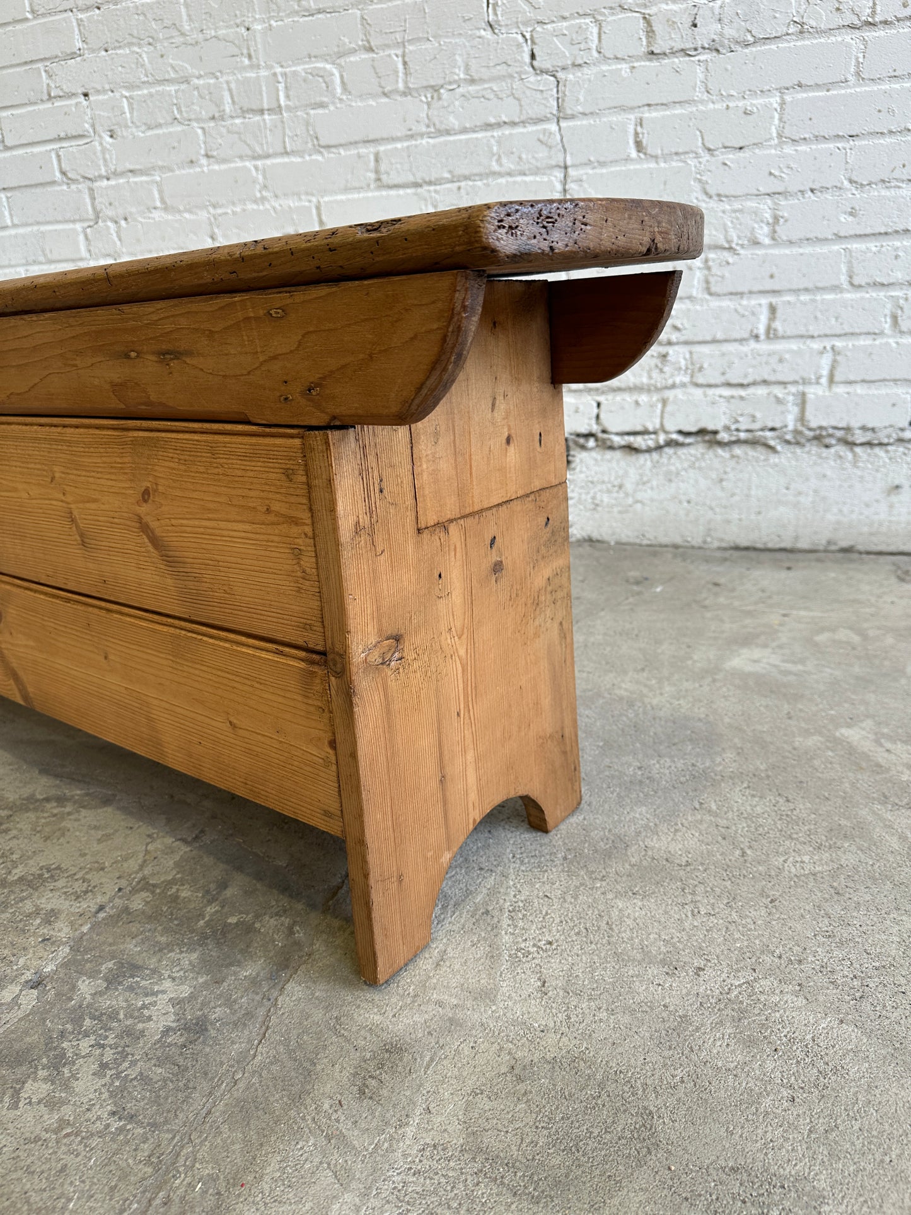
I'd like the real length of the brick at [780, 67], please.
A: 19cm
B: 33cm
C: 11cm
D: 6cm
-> A
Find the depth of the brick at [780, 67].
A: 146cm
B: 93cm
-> A
